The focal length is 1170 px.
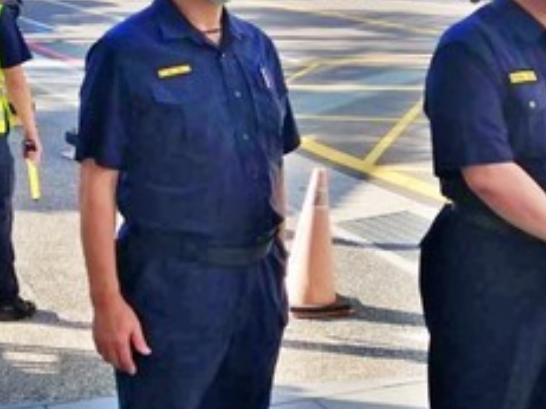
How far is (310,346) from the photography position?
217 inches

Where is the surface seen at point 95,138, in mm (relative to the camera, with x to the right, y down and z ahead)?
(-452, -169, 2982)

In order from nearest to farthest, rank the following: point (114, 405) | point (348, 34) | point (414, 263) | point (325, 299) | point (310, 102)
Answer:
1. point (114, 405)
2. point (325, 299)
3. point (414, 263)
4. point (310, 102)
5. point (348, 34)

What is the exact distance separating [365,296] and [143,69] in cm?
355

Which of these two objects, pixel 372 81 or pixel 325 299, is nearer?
pixel 325 299

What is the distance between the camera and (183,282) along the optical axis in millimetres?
3050

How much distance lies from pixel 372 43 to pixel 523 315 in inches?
622

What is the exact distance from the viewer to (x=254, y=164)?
3127 millimetres

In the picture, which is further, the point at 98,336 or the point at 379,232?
the point at 379,232

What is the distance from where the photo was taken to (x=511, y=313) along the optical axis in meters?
2.99

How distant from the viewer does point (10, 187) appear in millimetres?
5841

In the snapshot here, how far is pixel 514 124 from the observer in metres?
2.95

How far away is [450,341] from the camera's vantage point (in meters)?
3.09

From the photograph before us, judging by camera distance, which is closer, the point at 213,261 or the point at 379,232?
the point at 213,261

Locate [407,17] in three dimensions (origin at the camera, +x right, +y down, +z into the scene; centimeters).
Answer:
(272, -377, 2360)

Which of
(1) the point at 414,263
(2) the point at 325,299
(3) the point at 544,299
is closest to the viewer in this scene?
(3) the point at 544,299

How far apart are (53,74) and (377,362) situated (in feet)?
33.6

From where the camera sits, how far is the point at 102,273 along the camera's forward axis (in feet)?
9.78

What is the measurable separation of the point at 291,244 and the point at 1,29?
7.08 feet

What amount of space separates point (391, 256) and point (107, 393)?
8.86 feet

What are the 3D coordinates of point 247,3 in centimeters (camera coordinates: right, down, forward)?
(-58, -448, 2605)

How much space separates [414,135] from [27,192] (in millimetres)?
4152

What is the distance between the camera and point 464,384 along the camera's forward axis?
10.0 feet
